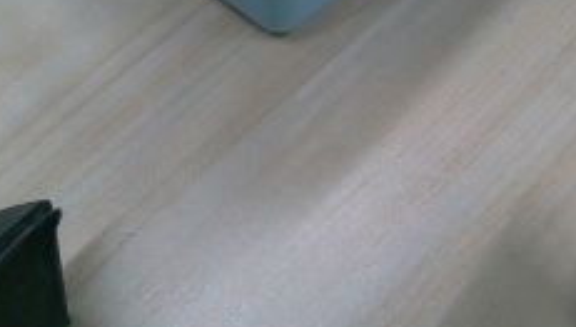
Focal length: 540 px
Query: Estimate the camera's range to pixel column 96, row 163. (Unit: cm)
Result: About 13.6 cm
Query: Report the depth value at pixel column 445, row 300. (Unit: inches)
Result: About 4.8 in
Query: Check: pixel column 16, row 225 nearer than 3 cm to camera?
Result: No
